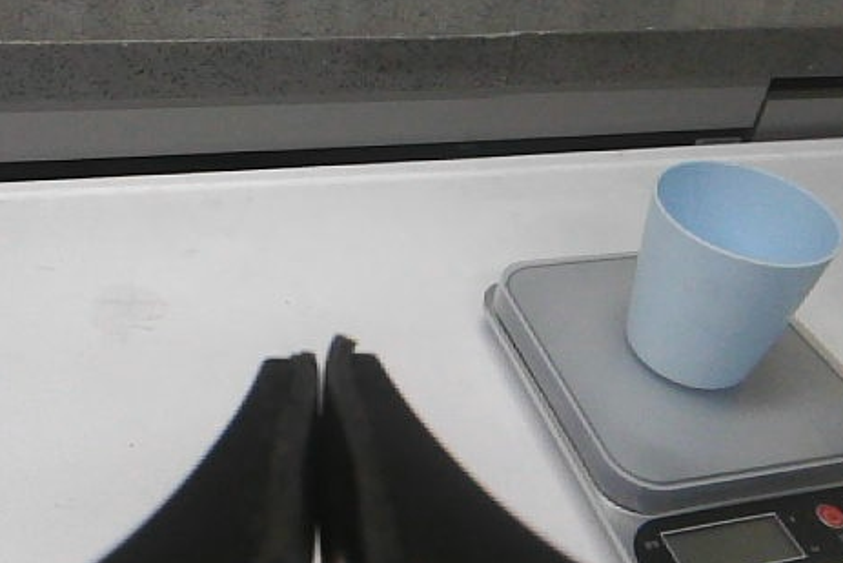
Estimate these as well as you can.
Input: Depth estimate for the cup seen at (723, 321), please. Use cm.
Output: 37.5 cm.
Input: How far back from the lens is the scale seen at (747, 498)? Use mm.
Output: 380 mm.
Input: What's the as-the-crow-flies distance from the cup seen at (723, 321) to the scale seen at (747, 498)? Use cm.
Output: 7.6 cm.
